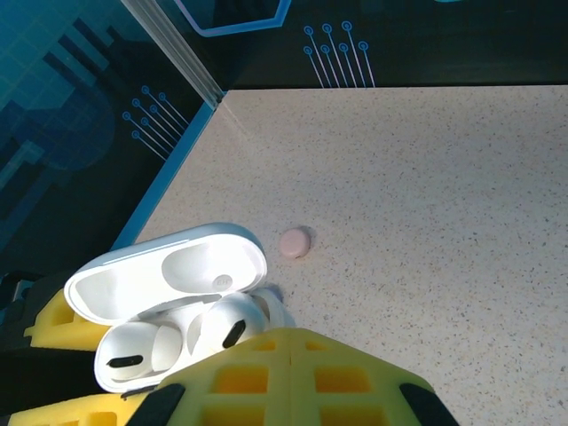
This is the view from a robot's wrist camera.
Q1. Depth-wise, which is further back, the surface at <69, 310> or the surface at <164, 124>?
A1. The surface at <164, 124>

Q2. Kindly provide the distance between the surface at <373, 212> and the surface at <164, 124>. A rough figure will do.
A2. 55 centimeters

Q3. Range to the surface at <373, 212>? A rough figure will do.
A3. 52 centimeters

Q4. The surface at <314, 310> vs the surface at <409, 94>, which is nearer the lens?
A4. The surface at <314, 310>

Q5. Range to the surface at <169, 228>? A rough figure will do.
A5. 70 centimeters

